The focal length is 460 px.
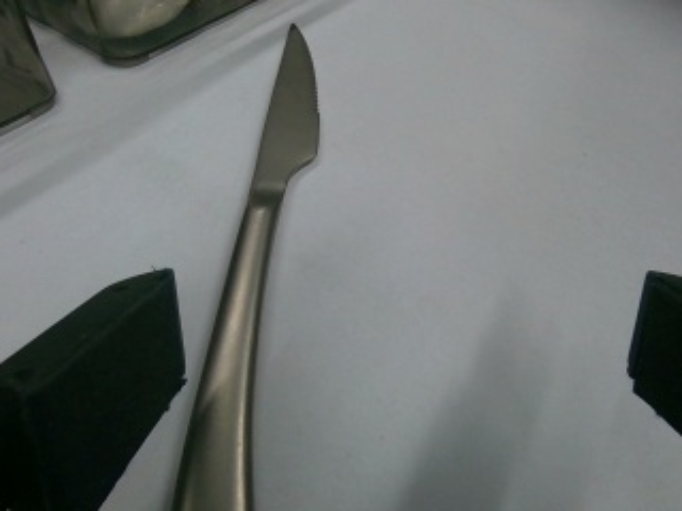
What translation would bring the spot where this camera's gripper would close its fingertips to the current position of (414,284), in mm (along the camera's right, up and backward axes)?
(8, -2, -33)

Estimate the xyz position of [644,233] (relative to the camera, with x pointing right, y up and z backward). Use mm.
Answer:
(117, 9, -172)

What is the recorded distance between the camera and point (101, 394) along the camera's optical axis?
6.6 cm

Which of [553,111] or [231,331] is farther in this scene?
[553,111]

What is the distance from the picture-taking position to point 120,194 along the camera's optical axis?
15.3cm

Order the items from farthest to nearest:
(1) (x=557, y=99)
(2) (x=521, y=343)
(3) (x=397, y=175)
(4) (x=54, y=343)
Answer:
(1) (x=557, y=99) > (3) (x=397, y=175) > (2) (x=521, y=343) > (4) (x=54, y=343)

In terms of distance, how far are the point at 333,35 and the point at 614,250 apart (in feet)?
0.53

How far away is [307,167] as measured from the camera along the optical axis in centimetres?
17.1

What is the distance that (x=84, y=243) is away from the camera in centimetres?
14.1

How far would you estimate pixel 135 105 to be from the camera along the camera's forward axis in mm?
180

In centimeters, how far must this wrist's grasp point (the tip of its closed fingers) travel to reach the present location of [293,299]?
3.9

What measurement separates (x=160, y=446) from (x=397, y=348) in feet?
0.21

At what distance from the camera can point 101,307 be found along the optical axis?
0.241 ft

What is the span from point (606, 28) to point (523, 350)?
0.801ft

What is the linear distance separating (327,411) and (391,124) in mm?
122

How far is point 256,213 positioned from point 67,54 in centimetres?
11.7

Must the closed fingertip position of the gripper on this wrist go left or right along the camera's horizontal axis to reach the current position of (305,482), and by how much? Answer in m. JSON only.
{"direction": "left", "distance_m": 0.024}

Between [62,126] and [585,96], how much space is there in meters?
0.23

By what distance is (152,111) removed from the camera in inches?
7.05

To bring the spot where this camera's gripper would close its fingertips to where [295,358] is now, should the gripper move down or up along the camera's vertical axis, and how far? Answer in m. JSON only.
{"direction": "down", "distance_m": 0.021}

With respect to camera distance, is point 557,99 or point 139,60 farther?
point 557,99

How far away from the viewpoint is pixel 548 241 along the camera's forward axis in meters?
0.16

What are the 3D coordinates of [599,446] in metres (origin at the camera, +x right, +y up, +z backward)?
(0.070, -0.052, -0.121)

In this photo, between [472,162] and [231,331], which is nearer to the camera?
[231,331]

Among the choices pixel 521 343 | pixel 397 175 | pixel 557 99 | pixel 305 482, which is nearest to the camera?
pixel 305 482

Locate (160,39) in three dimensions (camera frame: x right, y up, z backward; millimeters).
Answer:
(-75, 90, -196)

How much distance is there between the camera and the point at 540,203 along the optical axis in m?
0.17
